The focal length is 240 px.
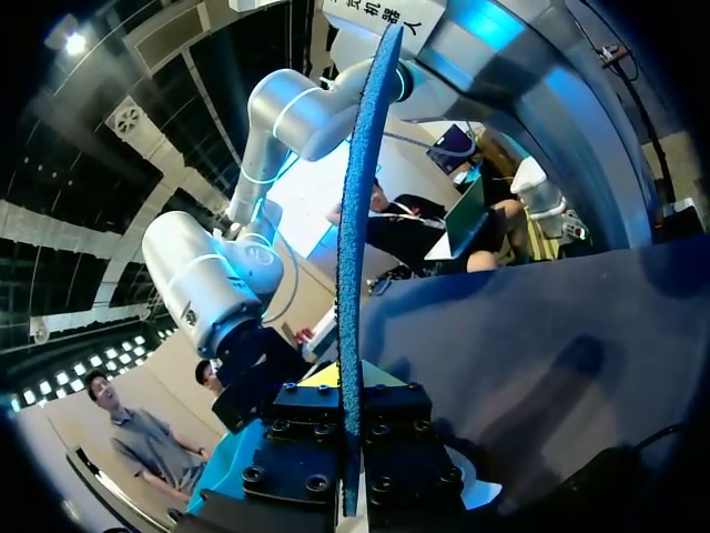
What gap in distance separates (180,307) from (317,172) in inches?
68.97

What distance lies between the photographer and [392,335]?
1.921 feet

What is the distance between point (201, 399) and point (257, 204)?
2.332m

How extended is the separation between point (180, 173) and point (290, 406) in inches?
194.38

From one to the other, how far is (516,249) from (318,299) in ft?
5.920

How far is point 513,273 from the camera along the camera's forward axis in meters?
0.338

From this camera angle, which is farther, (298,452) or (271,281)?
(271,281)

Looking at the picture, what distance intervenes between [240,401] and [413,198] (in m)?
1.591

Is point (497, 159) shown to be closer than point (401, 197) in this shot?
No

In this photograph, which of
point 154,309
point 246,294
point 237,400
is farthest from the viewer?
point 154,309

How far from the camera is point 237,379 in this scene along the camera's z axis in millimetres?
144

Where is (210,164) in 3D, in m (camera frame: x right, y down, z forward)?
(-2.945, -2.202, 3.818)

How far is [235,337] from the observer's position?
0.662 feet

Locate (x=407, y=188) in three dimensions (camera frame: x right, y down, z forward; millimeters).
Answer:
(556, -853, 2247)

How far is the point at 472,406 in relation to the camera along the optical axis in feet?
0.756

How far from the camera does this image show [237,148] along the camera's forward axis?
386.1 centimetres

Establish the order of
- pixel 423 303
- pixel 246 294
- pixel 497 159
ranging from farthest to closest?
pixel 497 159 > pixel 423 303 > pixel 246 294

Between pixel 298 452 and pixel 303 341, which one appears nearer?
pixel 298 452

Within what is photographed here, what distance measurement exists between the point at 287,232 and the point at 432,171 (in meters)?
1.662

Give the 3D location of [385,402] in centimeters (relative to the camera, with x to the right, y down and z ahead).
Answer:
(1.1, 4.6, 7.2)

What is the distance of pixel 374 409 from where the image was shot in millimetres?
70

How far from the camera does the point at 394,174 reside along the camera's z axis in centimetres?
223.4

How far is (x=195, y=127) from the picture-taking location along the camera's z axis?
2918 mm
